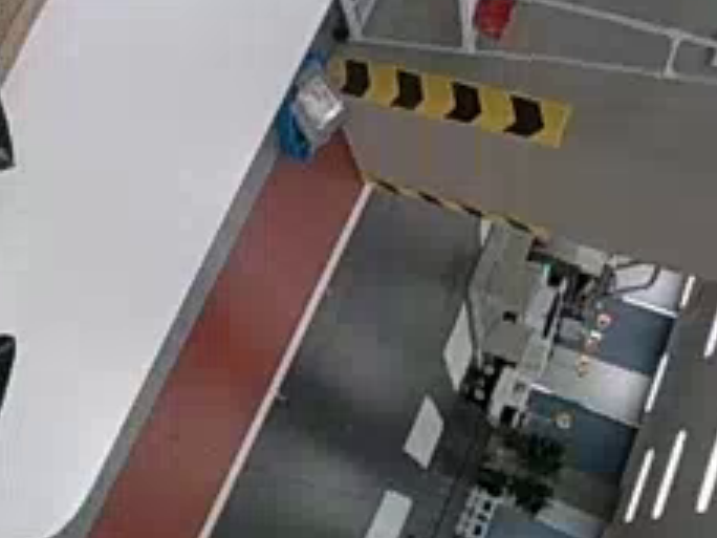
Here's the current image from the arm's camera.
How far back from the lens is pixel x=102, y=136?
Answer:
32 cm.
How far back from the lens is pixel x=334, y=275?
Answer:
327 cm.
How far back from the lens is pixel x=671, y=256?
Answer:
257 cm.
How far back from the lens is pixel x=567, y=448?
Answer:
1337 cm.
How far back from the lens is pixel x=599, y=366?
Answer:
1362 cm.
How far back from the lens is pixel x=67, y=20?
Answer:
28 cm.
